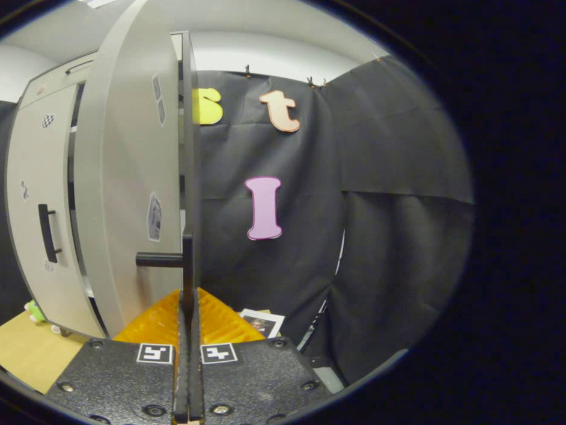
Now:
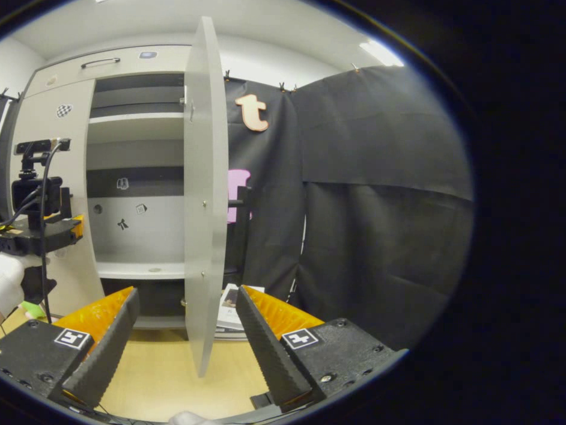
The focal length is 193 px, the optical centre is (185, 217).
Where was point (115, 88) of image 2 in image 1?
hidden
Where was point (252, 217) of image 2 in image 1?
[282, 232]
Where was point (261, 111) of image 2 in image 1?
[290, 109]
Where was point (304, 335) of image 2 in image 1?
on the gripper
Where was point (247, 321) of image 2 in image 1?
on the gripper
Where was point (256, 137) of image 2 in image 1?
[286, 140]
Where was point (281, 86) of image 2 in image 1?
[309, 81]
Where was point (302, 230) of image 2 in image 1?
[339, 247]
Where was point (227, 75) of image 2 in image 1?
[247, 71]
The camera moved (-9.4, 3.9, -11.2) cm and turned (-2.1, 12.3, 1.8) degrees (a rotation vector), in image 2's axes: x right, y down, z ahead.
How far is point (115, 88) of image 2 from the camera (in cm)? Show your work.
Match in image 1: hidden, so can't triangulate
Depth ~ 44.0 cm
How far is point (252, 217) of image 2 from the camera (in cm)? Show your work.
Match in image 1: (282, 232)
Lens distortion: too large to triangulate
Depth ~ 103.8 cm
